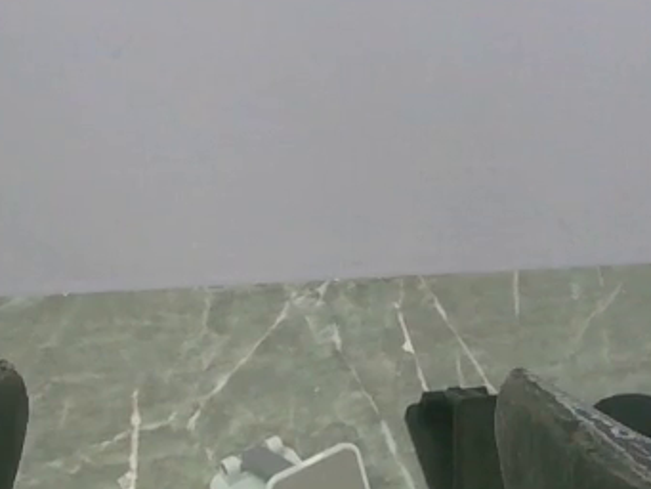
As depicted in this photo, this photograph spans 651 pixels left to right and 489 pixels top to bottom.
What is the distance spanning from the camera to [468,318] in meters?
0.713

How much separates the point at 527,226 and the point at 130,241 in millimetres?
353

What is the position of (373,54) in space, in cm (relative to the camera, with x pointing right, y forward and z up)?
(3.6, 63.5, 14.4)

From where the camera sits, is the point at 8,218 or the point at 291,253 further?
the point at 291,253

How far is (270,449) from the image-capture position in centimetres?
55.3

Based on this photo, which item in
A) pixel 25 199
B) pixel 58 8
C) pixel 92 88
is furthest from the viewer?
pixel 25 199

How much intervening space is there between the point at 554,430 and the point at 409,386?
21.06 inches

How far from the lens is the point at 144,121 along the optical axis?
0.636m

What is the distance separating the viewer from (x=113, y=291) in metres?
0.708

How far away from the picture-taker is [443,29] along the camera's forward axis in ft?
2.074

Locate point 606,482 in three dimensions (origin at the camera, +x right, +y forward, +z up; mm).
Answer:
(33, 97, -28)

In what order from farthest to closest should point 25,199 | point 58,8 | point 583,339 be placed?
point 583,339
point 25,199
point 58,8

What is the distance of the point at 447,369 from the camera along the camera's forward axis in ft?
2.173

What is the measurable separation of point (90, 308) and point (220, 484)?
8.71 inches

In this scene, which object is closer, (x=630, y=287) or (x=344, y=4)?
(x=344, y=4)

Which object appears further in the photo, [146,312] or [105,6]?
[146,312]

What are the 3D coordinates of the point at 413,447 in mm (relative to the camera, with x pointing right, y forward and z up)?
(63, 595, -148)

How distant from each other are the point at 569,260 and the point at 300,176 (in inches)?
11.00

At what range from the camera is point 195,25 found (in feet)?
1.964

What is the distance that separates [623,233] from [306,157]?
1.037 feet

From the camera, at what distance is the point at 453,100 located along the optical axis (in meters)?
0.668

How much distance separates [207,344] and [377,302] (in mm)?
156

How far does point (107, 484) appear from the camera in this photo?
1.801 ft
